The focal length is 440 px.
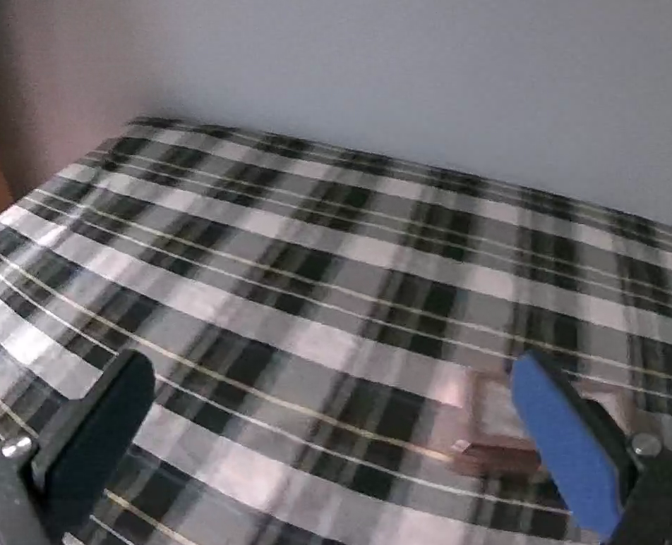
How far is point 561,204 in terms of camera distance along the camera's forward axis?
0.26 metres

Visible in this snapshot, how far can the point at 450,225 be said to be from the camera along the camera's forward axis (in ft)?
0.81

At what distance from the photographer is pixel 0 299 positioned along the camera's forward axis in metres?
0.20

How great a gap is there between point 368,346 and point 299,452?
0.185 ft

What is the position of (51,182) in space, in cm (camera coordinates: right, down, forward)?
(-22.6, -6.6, 28.4)

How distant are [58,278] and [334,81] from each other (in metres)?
0.23

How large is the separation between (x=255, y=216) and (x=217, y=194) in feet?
0.12

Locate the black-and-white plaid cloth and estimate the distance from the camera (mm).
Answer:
(308, 284), 214 mm

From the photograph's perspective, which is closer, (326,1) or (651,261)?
(651,261)

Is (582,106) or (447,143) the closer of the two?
(582,106)

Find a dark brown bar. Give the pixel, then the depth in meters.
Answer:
(498, 458), 0.138 meters

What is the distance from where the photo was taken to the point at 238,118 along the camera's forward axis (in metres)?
0.35

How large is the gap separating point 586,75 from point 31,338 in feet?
1.18

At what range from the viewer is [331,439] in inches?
6.12

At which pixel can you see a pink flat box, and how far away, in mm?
[492,407], 151 mm

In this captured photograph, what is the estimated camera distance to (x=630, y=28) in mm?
189

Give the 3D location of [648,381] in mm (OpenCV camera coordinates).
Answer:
(149, 56, 163)

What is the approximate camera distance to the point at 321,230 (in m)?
0.24

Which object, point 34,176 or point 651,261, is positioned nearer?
point 651,261

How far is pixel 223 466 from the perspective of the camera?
0.15 m
